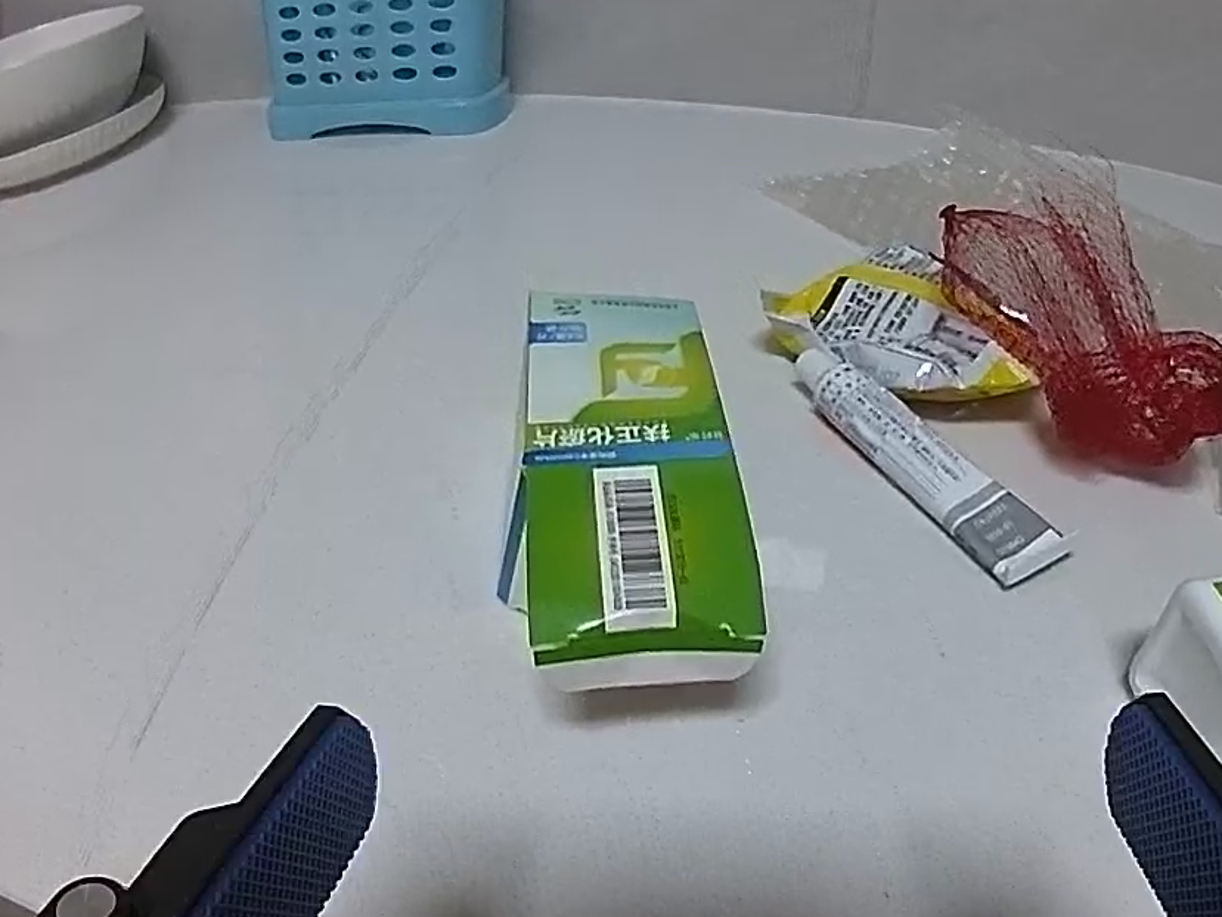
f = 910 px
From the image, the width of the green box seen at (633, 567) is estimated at 49mm.
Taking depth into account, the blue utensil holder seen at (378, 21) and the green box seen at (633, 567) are 433mm apart.
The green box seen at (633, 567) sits 180mm from the camera.
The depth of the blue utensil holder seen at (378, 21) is 453mm.
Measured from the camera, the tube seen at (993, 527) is 253mm away.
